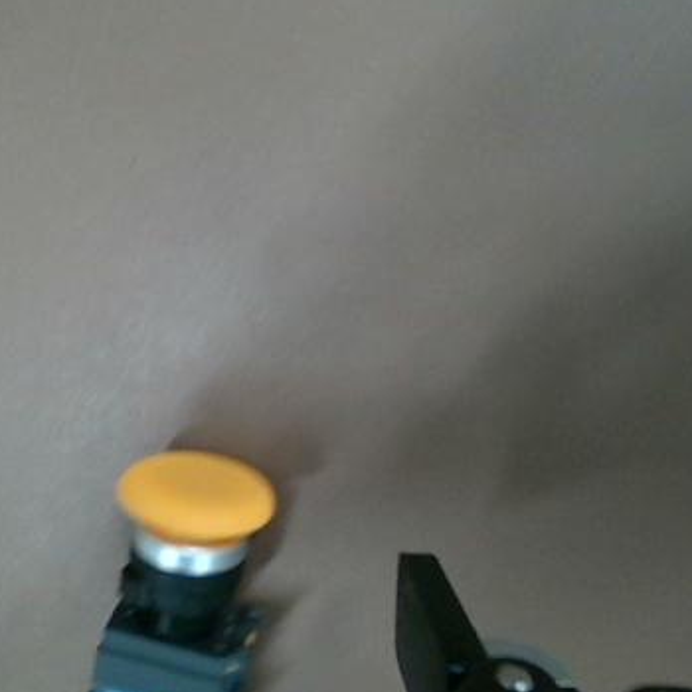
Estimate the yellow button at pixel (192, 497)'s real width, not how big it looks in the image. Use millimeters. 38 mm
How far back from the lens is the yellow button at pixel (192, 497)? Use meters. 0.185 m
